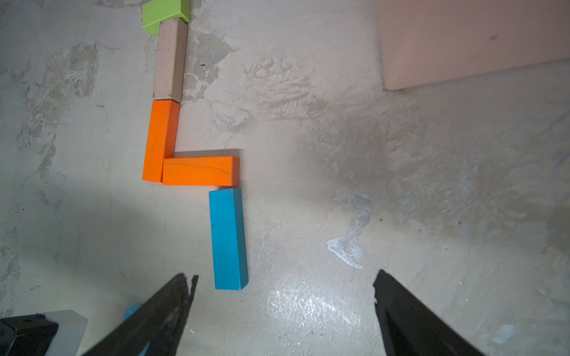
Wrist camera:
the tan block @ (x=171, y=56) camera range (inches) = 9
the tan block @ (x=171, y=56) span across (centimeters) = 3
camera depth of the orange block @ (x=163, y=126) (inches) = 9
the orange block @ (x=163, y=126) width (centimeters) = 3
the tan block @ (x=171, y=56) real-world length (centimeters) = 9
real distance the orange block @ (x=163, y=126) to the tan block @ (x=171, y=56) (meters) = 0.08
